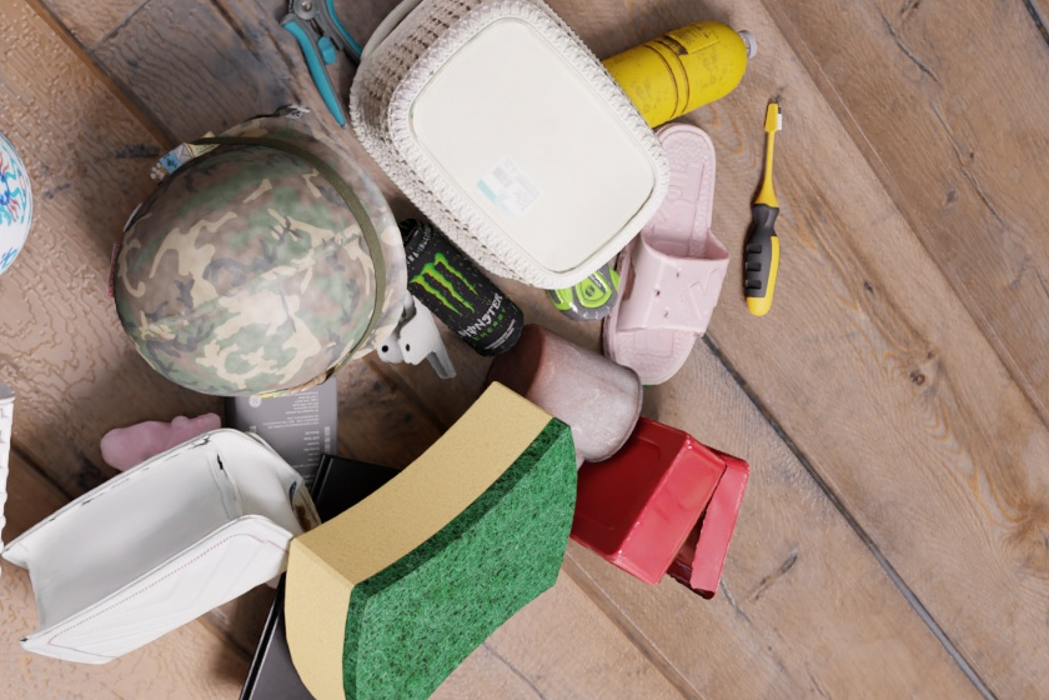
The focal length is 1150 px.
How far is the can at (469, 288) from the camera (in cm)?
94.2
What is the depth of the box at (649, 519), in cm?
98.6
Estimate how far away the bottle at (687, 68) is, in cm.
98.8
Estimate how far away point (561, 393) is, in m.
0.931
